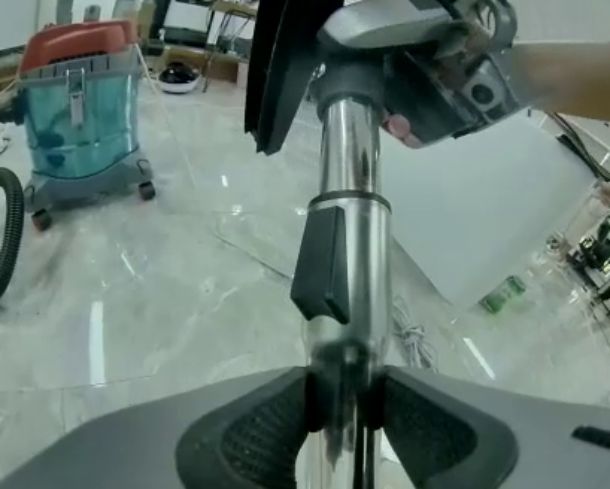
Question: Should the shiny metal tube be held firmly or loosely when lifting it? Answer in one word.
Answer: Firmly

Question: What is the depth value of the spot at pixel (457,169) in m? Reply in plain English.
Answer: Estimated at 0.595 m.

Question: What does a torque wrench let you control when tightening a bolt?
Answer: How much torque is applied

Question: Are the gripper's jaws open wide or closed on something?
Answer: The jaws are closed on the metal tube.

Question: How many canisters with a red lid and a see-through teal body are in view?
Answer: There is one.

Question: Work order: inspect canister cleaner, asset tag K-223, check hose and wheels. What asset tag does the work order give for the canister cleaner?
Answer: The asset tag is K-223.

Question: Would you say the vacuum wand seen at (348,194) sits under 0.06 m away from the camera?
Answer: No.

